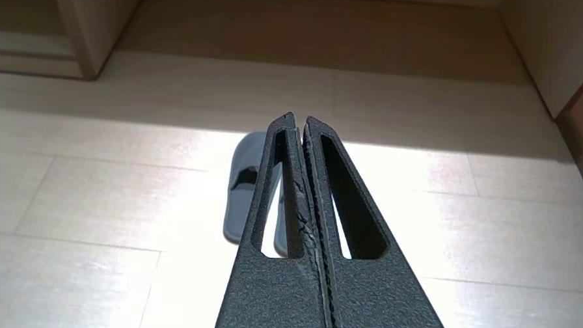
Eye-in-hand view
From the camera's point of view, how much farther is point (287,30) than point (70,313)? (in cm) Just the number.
54.0

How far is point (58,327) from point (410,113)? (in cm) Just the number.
87.3

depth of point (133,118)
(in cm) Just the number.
98.2

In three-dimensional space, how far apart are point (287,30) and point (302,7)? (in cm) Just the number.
13.5

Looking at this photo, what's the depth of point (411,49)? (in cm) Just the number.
122.4

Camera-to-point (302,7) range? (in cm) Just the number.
131.9

